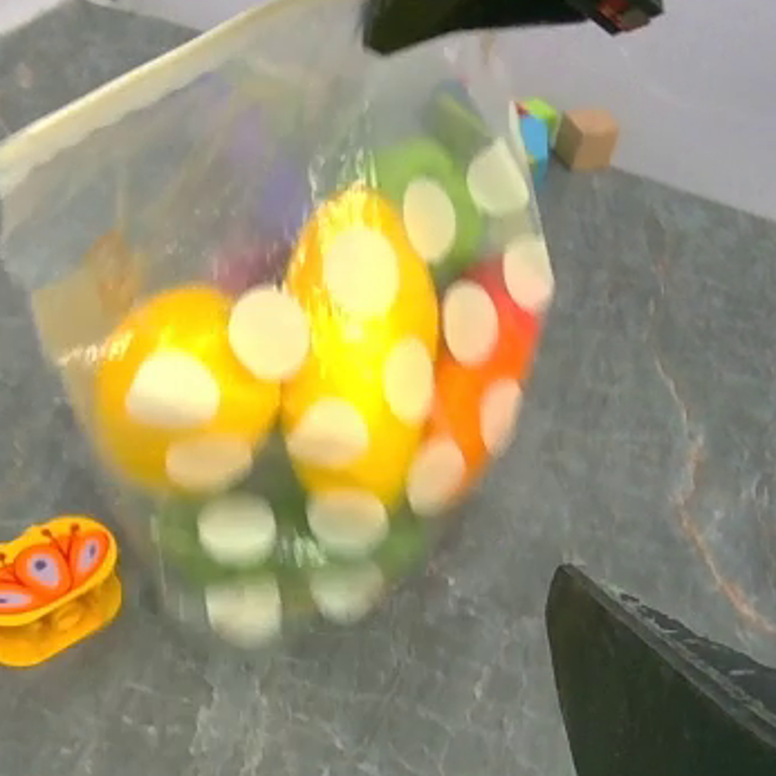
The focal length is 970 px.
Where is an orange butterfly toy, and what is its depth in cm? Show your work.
Position in the image: (50, 582)
Edges: (20, 535), (75, 643)
Span in the image = sqrt((75 - 20)^2 + (643 - 535)^2) = 121 px
Actual span: about 5.0 cm
Depth = focal length * actual span / span in the image = 970 * 5.0 / 121 = 40.1 cm
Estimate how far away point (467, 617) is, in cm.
42.3
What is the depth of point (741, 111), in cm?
64.9
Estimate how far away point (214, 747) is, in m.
0.377
